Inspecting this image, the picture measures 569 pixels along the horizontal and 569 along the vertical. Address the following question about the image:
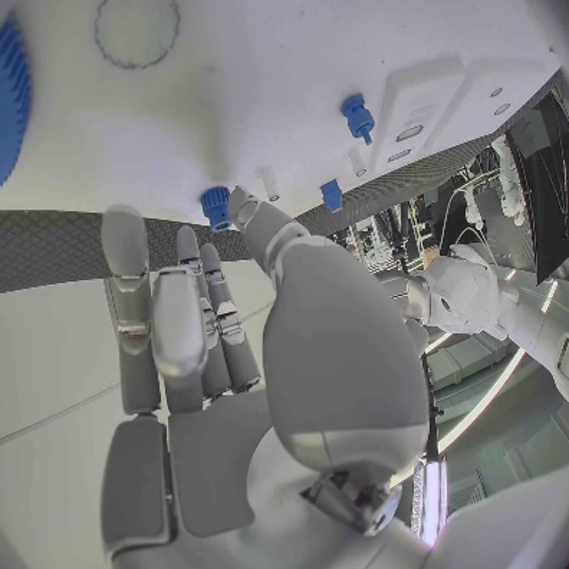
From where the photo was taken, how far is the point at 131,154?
6.0 centimetres

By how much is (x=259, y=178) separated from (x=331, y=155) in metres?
0.059

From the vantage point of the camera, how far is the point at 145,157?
2.62 inches

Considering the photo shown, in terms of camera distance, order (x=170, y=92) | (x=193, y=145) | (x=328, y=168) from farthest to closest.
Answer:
(x=328, y=168) → (x=193, y=145) → (x=170, y=92)

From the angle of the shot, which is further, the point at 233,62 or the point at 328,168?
the point at 328,168

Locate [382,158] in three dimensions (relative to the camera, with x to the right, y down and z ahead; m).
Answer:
(0.093, -0.091, 0.153)

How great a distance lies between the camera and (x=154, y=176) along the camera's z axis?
3.19 inches

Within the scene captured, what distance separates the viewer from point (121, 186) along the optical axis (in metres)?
0.073

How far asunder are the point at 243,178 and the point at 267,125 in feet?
0.149

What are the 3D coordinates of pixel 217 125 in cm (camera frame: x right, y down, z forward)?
(-2.9, -5.7, 7.2)

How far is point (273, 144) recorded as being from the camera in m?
0.101

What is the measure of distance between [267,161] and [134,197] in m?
0.086

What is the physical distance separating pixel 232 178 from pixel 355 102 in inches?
3.34

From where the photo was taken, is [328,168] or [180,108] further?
[328,168]

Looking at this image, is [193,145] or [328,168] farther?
[328,168]

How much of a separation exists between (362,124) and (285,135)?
0.043 meters

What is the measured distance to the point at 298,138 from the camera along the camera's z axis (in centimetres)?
10.5

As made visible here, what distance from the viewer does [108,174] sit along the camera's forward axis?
0.061m

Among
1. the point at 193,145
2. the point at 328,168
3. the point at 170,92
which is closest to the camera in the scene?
the point at 170,92

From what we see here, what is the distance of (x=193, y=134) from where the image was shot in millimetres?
69

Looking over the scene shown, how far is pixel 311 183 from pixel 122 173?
0.156 m

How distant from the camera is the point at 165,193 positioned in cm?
10.0

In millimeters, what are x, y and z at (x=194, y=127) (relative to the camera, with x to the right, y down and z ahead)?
(-37, -54, 66)
